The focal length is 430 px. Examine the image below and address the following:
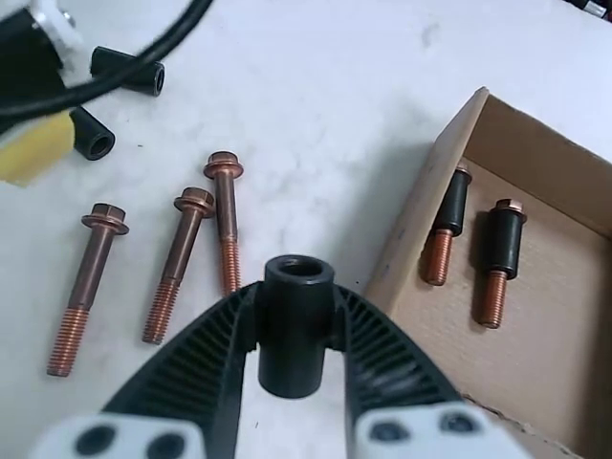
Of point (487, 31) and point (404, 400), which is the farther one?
point (487, 31)

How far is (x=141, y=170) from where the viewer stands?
0.738 feet

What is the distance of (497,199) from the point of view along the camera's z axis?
0.267 m

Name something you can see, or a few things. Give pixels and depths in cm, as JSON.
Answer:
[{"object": "cardboard box", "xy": [430, 201], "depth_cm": 20.5}, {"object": "black sleeve", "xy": [297, 330], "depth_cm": 11.8}]

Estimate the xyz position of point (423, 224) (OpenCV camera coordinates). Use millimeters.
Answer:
(49, -3, 197)

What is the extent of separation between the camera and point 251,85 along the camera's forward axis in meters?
0.260

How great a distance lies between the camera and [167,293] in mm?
198

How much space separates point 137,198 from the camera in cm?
21.9

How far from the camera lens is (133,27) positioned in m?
0.256

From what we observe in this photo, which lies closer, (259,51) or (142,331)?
(142,331)

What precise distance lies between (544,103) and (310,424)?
0.271 metres

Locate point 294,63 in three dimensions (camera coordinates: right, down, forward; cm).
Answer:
(-1.3, -10.5, 27.4)

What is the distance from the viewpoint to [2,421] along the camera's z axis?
0.569 ft

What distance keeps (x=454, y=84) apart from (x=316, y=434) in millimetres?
239

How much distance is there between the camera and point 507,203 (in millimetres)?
249

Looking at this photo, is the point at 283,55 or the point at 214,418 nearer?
the point at 214,418

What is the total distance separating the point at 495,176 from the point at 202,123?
182 mm

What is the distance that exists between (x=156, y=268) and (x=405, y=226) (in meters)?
0.126
